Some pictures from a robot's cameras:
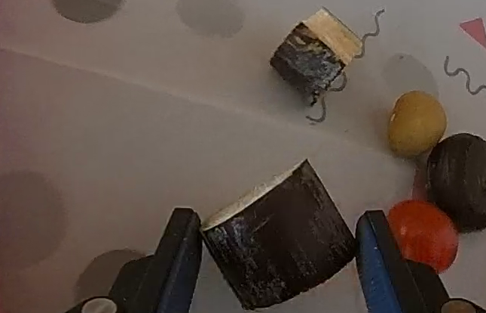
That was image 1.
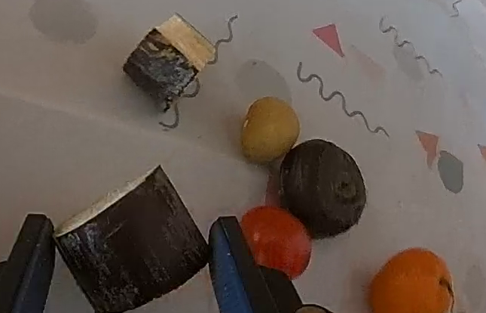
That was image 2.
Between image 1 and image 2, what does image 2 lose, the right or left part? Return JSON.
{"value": "left"}
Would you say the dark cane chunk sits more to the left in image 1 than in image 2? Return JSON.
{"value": "no"}
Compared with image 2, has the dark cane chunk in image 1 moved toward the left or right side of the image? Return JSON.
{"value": "right"}
